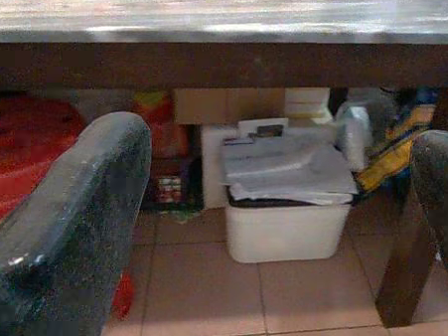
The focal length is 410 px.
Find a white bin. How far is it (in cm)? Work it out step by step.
Position in the image: (305, 233)
Edges: (227, 234), (341, 234)
Apparent size = 341 - 227 = 114 px
Physical size ~ 28.3 cm
Distance = focal length * physical size / apparent size = 410 * 28.3 / 114 = 101.8 cm
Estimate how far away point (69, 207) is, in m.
0.063
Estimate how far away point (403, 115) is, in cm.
104.9
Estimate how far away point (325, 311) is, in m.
0.946
